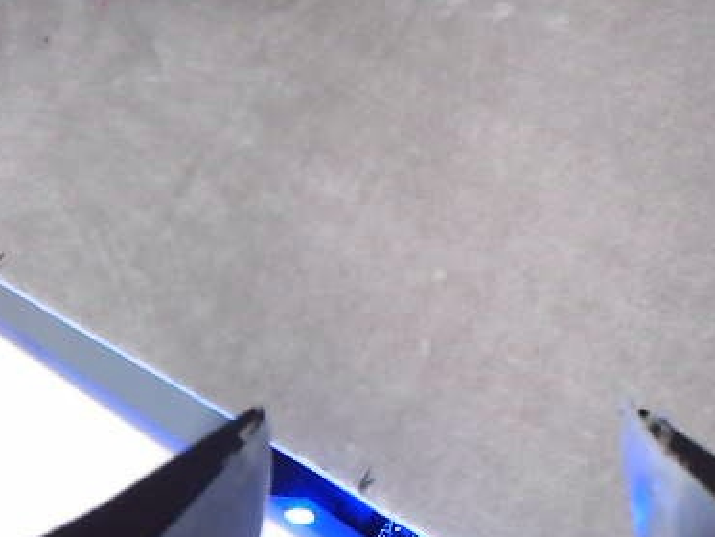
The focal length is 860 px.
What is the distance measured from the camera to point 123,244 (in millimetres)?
433

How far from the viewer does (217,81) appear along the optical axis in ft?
1.421

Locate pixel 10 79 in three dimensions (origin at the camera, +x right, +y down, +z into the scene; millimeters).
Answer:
(-178, -98, 474)

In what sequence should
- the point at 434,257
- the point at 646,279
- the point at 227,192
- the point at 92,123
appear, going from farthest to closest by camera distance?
the point at 92,123 > the point at 227,192 > the point at 434,257 > the point at 646,279

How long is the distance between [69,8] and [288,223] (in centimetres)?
17.4

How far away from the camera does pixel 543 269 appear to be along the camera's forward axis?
36.3 centimetres

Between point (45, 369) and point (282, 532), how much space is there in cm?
14.5

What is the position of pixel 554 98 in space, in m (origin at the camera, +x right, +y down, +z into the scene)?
(0.087, -0.075, 0.375)

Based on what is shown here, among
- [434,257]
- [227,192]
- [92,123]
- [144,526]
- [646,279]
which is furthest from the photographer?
[92,123]

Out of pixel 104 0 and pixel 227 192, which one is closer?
pixel 227 192

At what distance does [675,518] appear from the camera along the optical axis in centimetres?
10.8

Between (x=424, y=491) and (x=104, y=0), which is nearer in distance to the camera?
(x=424, y=491)

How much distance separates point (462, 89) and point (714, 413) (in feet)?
0.586

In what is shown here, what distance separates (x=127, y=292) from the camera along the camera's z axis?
428 millimetres

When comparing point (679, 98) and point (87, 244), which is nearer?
point (679, 98)

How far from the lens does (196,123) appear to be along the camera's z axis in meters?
0.433

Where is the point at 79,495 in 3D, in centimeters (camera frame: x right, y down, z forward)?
(-12.7, 10.5, 42.1)

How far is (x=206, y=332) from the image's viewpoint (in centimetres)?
41.1

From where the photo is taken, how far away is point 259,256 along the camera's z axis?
40.9 cm

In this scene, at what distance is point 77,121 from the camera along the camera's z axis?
45.5 cm

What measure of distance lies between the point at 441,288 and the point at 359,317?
0.039 meters

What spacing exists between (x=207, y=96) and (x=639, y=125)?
20.7 cm

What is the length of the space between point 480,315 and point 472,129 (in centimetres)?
8.5
